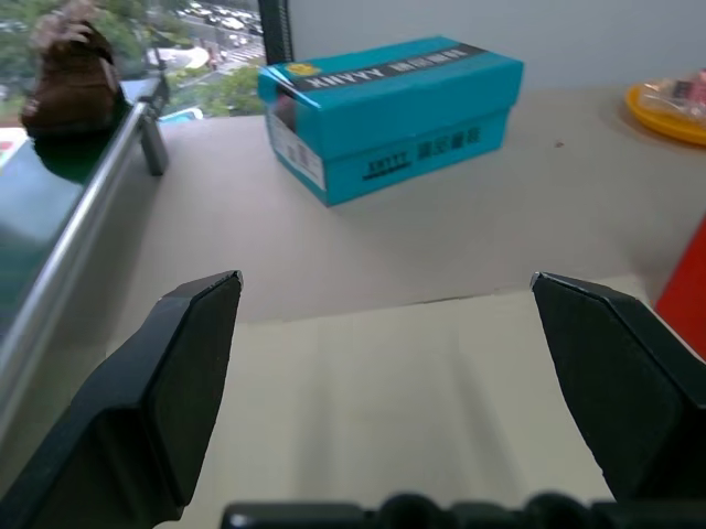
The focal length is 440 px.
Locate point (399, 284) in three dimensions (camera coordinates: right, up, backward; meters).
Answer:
(0.033, -0.013, -0.303)

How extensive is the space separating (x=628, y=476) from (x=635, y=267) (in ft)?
0.89

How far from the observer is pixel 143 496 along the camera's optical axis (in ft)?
0.21

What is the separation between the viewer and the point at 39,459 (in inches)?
2.18

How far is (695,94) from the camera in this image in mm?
432

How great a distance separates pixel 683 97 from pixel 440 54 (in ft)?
0.84

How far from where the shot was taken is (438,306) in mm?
283

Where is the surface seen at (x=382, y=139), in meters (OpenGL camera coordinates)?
(0.026, 0.110, -0.376)

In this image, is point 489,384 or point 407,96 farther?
point 407,96

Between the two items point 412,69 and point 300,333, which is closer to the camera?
point 300,333

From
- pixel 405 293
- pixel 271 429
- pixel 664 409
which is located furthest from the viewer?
pixel 405 293

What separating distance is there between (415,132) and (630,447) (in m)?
0.35

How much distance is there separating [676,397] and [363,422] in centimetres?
17.6

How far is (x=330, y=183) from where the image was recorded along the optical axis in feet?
1.23

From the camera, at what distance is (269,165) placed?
457 millimetres

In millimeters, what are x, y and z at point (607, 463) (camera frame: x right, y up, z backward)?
(44, -34, -75)

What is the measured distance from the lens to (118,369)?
0.06 metres

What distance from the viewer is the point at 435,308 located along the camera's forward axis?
0.28 m

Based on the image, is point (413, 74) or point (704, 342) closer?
point (704, 342)

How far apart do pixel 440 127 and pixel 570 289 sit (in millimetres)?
341

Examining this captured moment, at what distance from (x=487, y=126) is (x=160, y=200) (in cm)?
32.7

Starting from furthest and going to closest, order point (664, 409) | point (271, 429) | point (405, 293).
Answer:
point (405, 293) > point (271, 429) > point (664, 409)

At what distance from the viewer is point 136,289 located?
1.036ft
